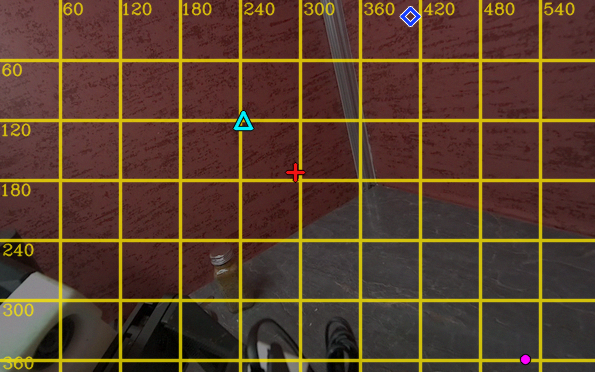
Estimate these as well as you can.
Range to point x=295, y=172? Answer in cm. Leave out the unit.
76.3
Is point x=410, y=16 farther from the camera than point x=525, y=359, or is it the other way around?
point x=410, y=16
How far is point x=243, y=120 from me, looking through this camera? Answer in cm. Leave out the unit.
66.6
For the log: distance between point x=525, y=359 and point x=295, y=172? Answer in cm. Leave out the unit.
53.1
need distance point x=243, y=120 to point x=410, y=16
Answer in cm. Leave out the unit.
37.8
